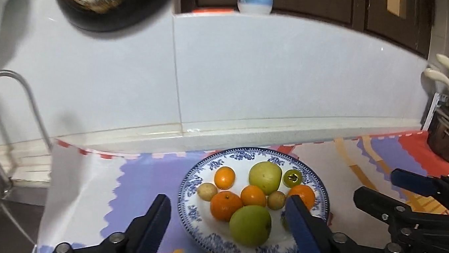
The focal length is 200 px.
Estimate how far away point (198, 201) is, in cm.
27.7
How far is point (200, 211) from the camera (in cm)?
26.2
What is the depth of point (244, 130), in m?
0.371
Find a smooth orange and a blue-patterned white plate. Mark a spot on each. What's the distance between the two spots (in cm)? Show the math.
Smooth orange: at (225, 203), depth ≈ 24.2 cm
Blue-patterned white plate: at (211, 233), depth ≈ 23.1 cm
Gap in the image plane ≈ 4.0 cm
Depth gap = 24.2 - 23.1 = 1.1 cm
Total distance = √(gap in the image plane² + depth gap²) = √(4.0² + 1.1²) = 4.1 cm
